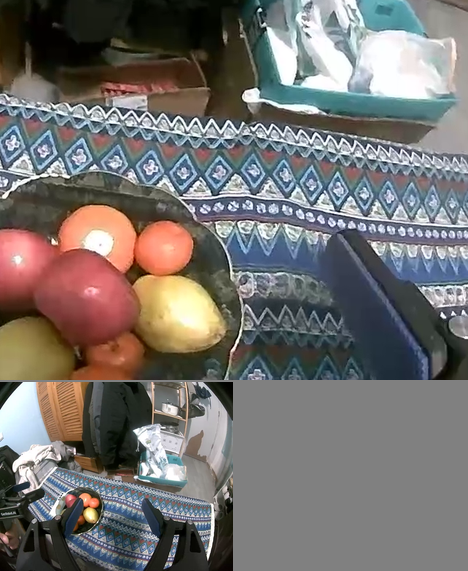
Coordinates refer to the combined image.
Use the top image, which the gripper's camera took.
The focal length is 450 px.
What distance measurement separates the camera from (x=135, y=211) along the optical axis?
0.387 m

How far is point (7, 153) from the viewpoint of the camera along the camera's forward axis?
1.333 ft

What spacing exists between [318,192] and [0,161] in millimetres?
334

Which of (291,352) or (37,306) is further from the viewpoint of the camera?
(291,352)

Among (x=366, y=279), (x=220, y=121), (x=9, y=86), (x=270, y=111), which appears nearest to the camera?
(x=366, y=279)

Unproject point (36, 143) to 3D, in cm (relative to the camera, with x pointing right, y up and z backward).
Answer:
(-19.8, 4.4, -41.7)

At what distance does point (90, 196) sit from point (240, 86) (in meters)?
0.388

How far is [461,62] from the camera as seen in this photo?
1.493 metres

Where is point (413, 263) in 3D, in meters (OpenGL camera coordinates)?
(0.211, -0.091, -0.489)

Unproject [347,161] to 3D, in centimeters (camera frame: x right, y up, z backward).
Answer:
(13.3, 2.9, -51.1)

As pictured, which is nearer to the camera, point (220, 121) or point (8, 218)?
point (8, 218)

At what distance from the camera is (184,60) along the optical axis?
85.9cm

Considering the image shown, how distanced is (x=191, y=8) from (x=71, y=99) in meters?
0.303

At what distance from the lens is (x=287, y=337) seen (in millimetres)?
376

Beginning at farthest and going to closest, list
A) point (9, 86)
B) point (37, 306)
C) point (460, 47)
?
point (460, 47) → point (9, 86) → point (37, 306)

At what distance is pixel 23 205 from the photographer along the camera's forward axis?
0.356 meters

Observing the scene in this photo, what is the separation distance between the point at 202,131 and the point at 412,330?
415 mm

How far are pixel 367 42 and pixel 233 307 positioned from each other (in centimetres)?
50.2

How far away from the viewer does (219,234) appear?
1.389 ft

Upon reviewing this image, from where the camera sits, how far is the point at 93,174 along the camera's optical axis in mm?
379

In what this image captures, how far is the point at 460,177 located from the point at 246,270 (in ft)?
1.121

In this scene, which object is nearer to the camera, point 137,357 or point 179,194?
point 137,357

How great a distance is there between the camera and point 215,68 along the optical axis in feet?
2.728
